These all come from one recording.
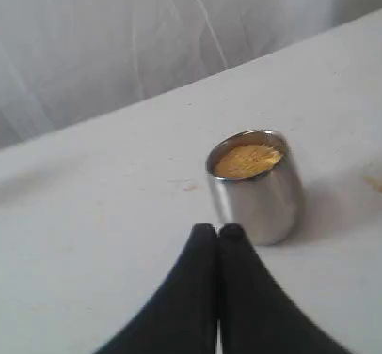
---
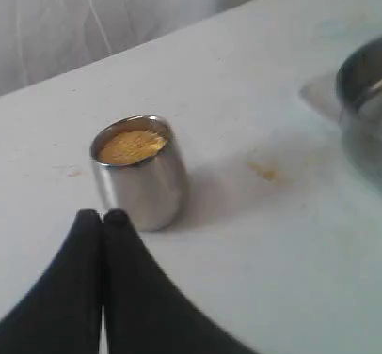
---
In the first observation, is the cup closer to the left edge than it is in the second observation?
no

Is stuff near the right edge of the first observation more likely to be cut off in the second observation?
no

